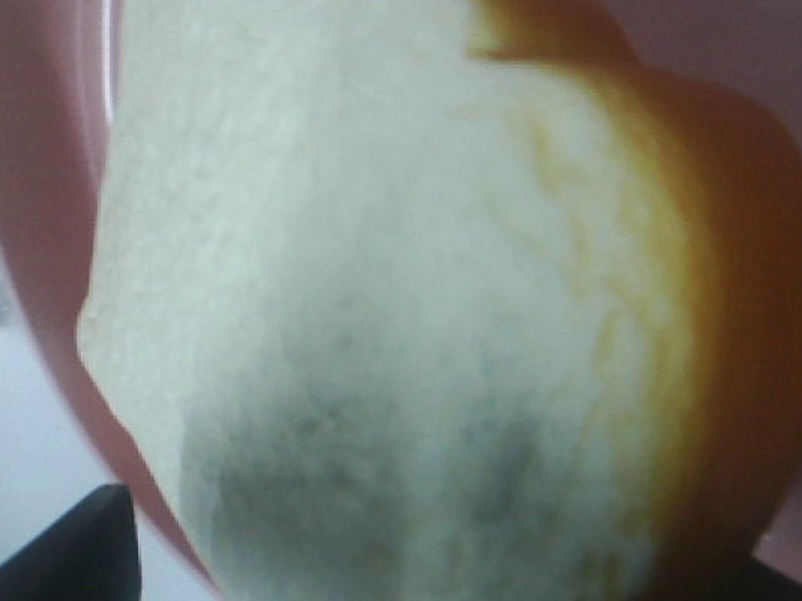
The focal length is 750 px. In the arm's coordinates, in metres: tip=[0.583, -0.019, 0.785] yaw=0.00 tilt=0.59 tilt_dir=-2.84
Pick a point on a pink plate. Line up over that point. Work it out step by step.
Pink plate: at (39, 101)
Spot straight below the gripper: (451, 393)
Error right in the image ~ -0.103 m
Error up in the image ~ 0.045 m
Image right, in the arm's axes = (cos(yaw), sin(yaw)) = (cos(0.00), sin(0.00)) = (1.000, 0.000)
Image up, in the arm's axes = (-sin(yaw), cos(yaw)) = (0.000, 1.000)
Move = error right * image right + error up * image up = -0.103 * (1.000, 0.000) + 0.045 * (0.000, 1.000) = (-0.103, 0.045) m
New position = tip + move = (0.583, -0.019) + (-0.103, 0.045) = (0.480, 0.026) m
Distance to move = sqrt((-0.103)**2 + 0.045**2) = 0.112 m
Already lined up (within 0.02 m)? 0.112 >= 0.02, so no
